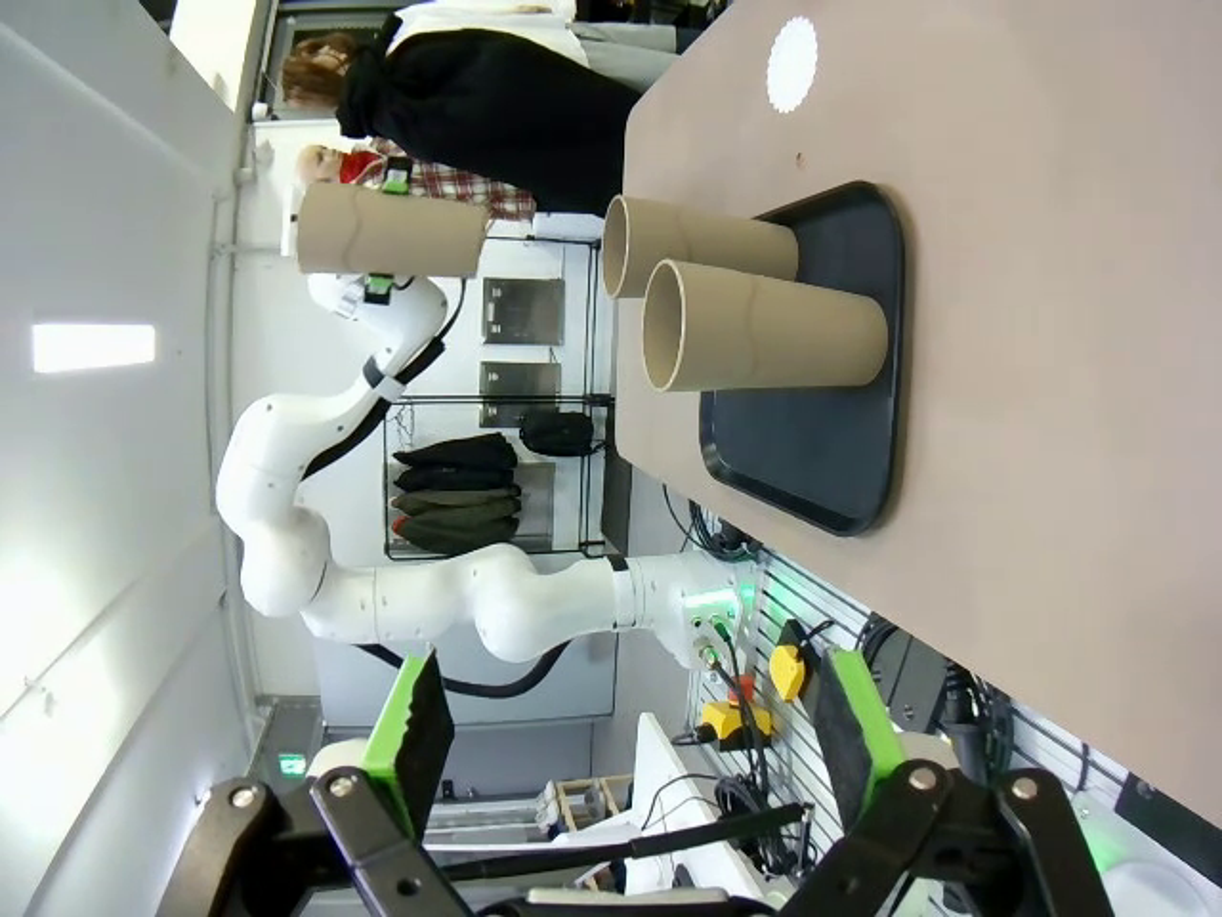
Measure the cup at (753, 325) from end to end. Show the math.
Real size ≈ 17.2 cm
Endpoints: (644, 325), (886, 325)
Apparent size = 886 - 644 = 242 px
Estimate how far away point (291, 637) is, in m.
4.295
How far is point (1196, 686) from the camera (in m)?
0.218
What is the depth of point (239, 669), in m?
3.992
